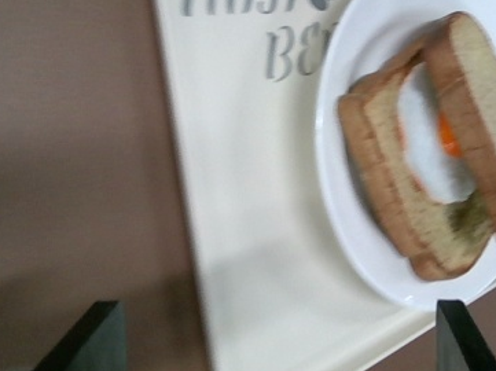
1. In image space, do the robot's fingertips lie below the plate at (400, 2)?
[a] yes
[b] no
a
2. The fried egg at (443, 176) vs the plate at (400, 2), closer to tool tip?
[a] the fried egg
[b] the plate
a
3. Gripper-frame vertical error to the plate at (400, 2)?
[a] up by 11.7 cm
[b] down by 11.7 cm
a
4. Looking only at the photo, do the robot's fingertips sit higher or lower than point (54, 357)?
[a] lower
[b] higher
b
